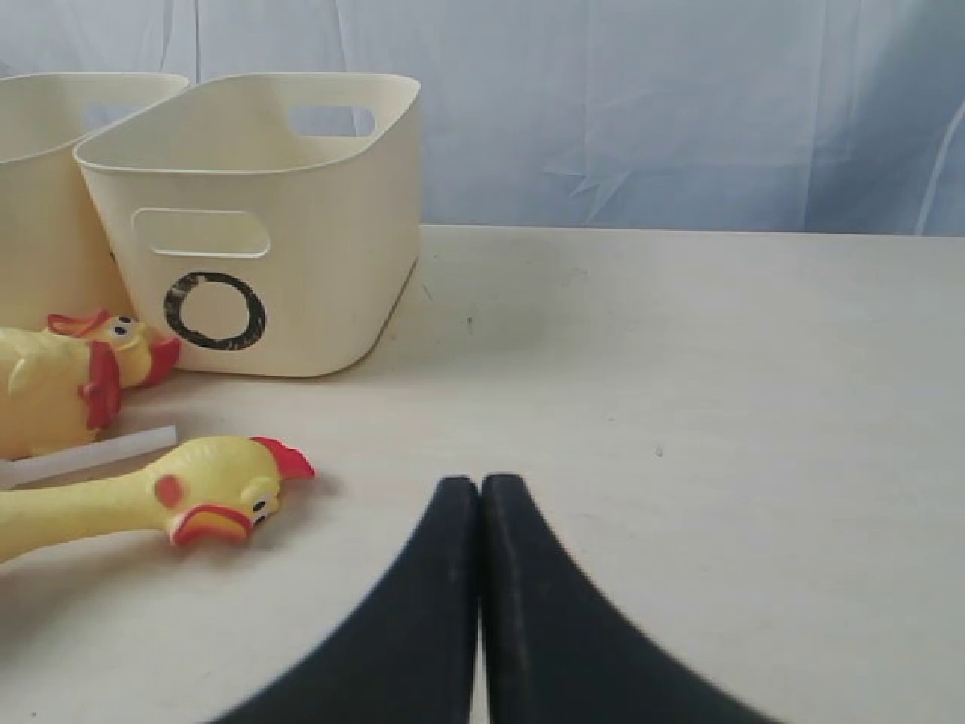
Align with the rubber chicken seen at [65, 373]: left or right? Left.
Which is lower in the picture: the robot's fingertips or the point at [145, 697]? The point at [145, 697].
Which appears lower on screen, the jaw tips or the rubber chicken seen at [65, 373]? The jaw tips.
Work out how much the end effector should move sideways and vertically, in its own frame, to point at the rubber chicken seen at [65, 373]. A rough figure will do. 23 centimetres left and 9 centimetres down.
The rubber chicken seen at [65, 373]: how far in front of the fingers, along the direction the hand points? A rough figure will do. Approximately 28 centimetres.
